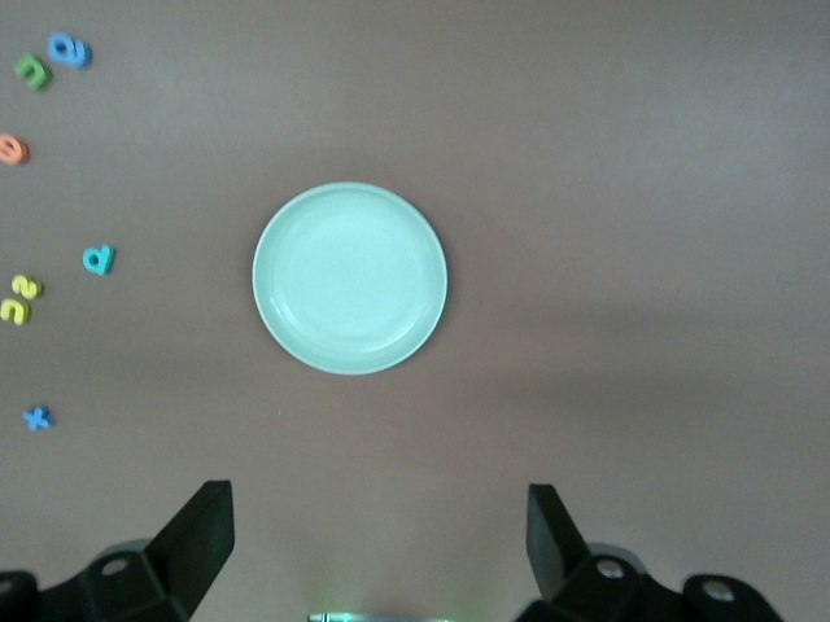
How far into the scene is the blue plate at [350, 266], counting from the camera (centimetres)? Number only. 53.1
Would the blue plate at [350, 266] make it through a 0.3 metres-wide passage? yes
